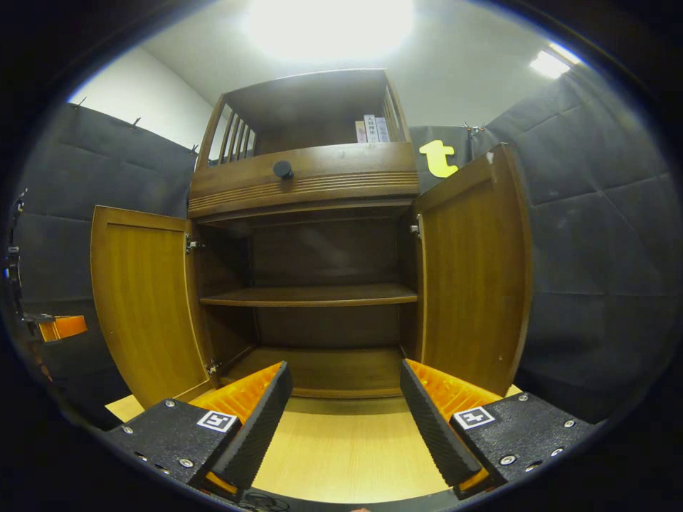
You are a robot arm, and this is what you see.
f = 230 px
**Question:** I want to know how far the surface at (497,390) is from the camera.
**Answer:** 17.7 cm

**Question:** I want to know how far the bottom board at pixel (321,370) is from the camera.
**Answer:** 62.6 cm

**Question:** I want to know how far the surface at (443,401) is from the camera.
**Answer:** 8.3 cm

